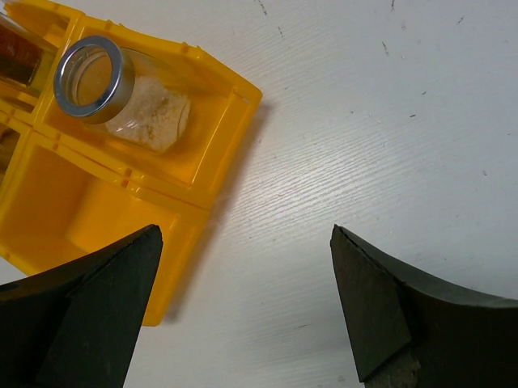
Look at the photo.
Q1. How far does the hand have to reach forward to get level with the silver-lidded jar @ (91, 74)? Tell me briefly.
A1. Approx. 16.2 cm.

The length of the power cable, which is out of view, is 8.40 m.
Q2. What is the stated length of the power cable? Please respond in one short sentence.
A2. The stated length of the power cable is 8.40 m.

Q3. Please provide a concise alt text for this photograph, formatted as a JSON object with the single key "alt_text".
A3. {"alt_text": "A wrist-camera view of yellow bins on a pale surface, one holding a clear jar with a silver-coloured rim, with two dark gripper fingers in the foreground."}

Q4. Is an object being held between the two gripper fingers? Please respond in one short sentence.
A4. No, the space between the gripper fingers is empty.

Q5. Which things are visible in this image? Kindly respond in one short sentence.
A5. The image shows yellow bins, a clear jar with a metallic rim, a partly visible container with reddish-brown contents, a pale surface and two dark gripper fingers.

